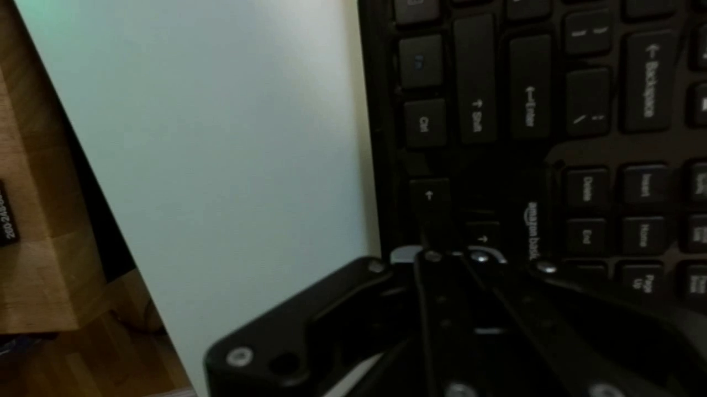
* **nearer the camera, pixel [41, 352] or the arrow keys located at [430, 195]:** arrow keys located at [430, 195]
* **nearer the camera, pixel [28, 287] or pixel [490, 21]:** pixel [490, 21]
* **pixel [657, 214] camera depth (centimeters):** 14.8
